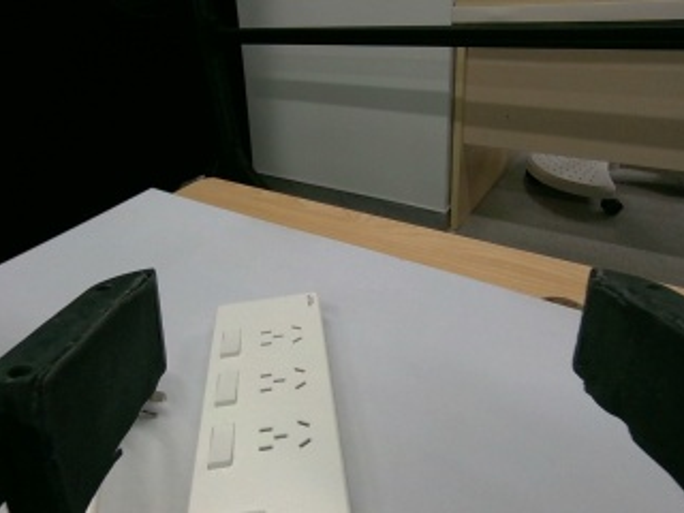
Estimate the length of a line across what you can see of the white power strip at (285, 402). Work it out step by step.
Actual size ≈ 8.5 cm
Edge pixels: (204, 402), (334, 402)
Size in the image = 334 - 204 = 130 px
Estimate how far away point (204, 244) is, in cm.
52.3
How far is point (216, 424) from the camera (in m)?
0.29
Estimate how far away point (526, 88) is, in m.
1.31
